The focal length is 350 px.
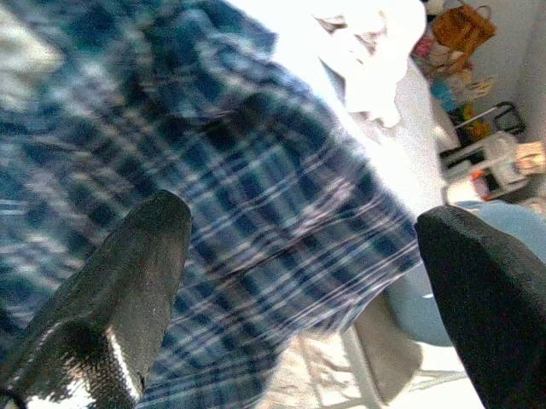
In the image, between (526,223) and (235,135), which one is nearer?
(235,135)

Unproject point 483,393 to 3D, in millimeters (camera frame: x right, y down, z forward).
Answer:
(44, 40, 71)

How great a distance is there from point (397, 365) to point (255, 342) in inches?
31.47

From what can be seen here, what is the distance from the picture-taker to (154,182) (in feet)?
0.628

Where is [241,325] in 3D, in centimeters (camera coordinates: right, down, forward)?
(-2.1, 8.1, 22.3)

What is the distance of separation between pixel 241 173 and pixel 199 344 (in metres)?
0.113

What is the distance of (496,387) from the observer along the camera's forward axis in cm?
6.7

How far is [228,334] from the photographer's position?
0.222 m

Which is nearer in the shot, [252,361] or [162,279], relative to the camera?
[162,279]

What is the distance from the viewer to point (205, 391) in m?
0.216

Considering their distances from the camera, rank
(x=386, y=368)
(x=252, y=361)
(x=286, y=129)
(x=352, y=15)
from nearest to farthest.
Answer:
1. (x=286, y=129)
2. (x=252, y=361)
3. (x=352, y=15)
4. (x=386, y=368)

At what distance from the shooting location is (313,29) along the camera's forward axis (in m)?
0.462

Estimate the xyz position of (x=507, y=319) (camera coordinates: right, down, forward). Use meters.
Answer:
(0.044, 0.022, 0.064)

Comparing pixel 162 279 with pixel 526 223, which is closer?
pixel 162 279

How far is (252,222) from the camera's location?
20.2cm

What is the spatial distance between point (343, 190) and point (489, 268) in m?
0.127

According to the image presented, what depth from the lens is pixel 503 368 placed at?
0.065 meters

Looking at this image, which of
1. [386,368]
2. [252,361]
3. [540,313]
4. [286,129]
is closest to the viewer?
[540,313]

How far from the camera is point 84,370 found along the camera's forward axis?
0.180 feet

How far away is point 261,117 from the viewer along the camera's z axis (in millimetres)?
182

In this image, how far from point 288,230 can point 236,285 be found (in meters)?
0.050

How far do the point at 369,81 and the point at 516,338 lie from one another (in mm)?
453

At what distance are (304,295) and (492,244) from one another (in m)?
0.163
